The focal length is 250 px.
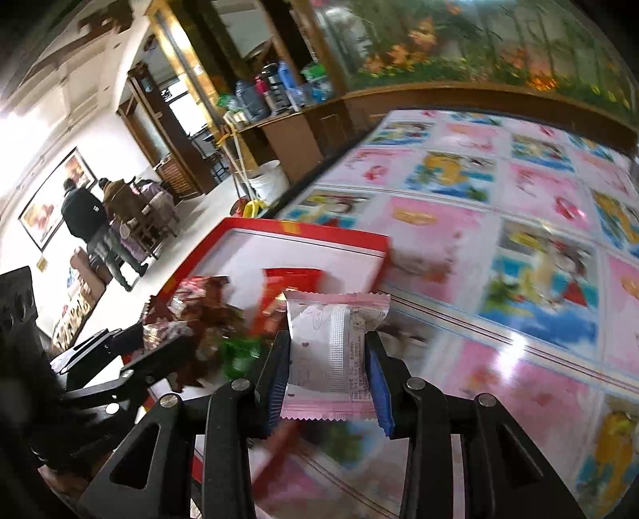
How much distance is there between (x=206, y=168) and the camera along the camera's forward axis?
3.225m

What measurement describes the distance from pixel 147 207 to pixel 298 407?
10.541ft

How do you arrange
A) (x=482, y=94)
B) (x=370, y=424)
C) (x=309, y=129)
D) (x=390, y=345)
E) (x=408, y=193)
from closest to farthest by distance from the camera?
1. (x=370, y=424)
2. (x=390, y=345)
3. (x=408, y=193)
4. (x=482, y=94)
5. (x=309, y=129)

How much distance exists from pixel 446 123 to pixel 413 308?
1.492ft

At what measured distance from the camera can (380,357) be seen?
0.319 ft

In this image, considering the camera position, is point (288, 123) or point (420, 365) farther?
point (288, 123)

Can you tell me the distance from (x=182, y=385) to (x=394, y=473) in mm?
178

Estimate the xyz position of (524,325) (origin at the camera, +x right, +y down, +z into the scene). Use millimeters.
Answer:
(157, 40, 144)

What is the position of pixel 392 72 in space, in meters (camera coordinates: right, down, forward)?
(0.351, -1.062, 0.927)

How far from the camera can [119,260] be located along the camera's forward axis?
2720mm

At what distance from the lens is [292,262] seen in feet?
0.897

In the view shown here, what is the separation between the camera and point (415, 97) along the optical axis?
0.941 meters

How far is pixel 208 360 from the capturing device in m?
0.189

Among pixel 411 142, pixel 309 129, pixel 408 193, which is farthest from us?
pixel 309 129

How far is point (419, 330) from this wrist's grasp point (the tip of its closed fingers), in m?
0.090

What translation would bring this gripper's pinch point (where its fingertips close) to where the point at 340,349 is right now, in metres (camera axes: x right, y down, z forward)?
(0.006, -0.002, -0.018)

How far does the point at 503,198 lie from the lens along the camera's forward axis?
232 millimetres

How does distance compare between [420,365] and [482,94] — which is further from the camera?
[482,94]

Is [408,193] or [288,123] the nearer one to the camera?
[408,193]

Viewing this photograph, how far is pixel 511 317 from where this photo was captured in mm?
153

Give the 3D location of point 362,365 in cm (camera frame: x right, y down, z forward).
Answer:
(1.8, 4.3, 11.1)

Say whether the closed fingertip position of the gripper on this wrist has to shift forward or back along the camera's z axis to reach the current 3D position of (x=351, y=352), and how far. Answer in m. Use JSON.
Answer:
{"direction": "back", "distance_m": 0.018}

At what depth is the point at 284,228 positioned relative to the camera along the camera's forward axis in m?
0.295

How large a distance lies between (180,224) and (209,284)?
3395mm

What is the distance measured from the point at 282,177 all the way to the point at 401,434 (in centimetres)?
194.4

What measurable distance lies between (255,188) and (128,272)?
8.176 ft

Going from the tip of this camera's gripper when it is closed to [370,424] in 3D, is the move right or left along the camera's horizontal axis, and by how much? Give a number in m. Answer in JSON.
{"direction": "right", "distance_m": 0.030}
